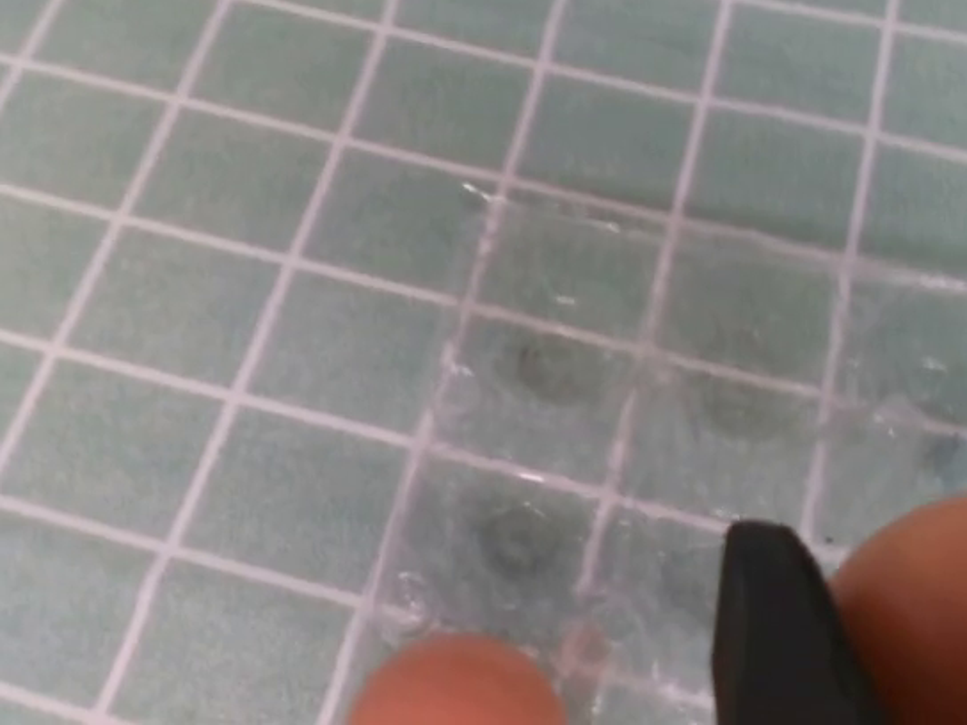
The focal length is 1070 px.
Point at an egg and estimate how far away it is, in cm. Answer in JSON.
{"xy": [464, 679], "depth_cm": 19.9}
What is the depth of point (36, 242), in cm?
28.4
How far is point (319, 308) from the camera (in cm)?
27.8
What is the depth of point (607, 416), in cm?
26.9
